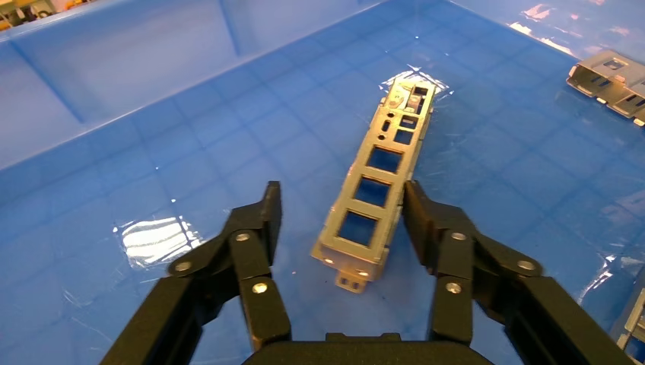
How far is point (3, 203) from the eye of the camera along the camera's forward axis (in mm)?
228

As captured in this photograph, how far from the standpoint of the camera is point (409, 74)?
0.821 ft

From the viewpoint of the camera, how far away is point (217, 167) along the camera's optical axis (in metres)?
0.224

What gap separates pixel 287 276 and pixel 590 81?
22.6cm

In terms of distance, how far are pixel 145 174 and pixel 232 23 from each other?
134mm

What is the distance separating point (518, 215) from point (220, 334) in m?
0.170

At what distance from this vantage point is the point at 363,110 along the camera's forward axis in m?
0.235

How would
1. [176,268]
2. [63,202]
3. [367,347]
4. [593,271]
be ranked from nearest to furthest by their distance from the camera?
[367,347]
[176,268]
[593,271]
[63,202]

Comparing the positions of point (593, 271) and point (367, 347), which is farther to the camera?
point (593, 271)

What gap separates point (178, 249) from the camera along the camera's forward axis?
19.4cm

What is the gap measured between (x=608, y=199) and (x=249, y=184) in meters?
0.207

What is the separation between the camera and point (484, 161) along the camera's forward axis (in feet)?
0.666

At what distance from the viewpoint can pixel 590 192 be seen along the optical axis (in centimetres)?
18.2

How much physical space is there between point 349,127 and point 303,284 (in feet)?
0.361

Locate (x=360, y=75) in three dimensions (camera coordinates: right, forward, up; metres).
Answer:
(0.028, 0.256, 0.086)

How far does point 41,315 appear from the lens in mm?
179

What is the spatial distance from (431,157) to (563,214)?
77 millimetres

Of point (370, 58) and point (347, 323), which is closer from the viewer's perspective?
point (347, 323)

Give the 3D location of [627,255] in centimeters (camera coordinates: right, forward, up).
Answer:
(15.0, 16.1, -3.4)

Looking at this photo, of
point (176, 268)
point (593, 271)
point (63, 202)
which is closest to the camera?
point (176, 268)

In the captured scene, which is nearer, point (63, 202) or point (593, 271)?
point (593, 271)

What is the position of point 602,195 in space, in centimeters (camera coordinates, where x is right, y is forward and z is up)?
(15.3, 18.0, -0.5)

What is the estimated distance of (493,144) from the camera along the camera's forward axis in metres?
0.209
